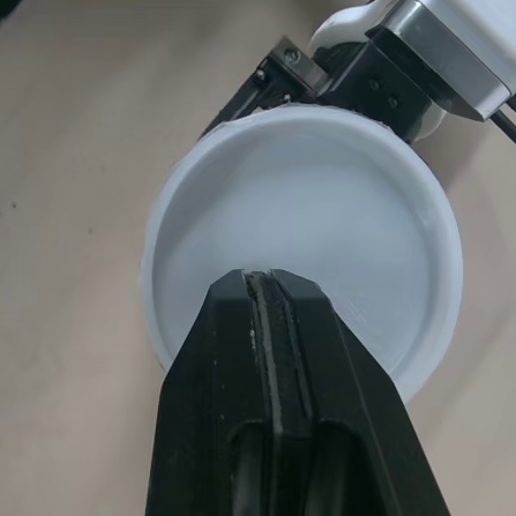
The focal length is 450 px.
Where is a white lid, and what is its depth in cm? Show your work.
Location: (311, 204)
Edge pixels: (146, 225), (462, 267)
Span in pixels = √((462 - 146)² + (267 - 225)²) = 319 px
Real span ≈ 6.9 cm
Depth = focal length · real span / span in pixels = 450 · 6.9 / 319 = 9.7 cm
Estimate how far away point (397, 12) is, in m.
0.117
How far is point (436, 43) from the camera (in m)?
0.114
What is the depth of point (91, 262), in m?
0.227
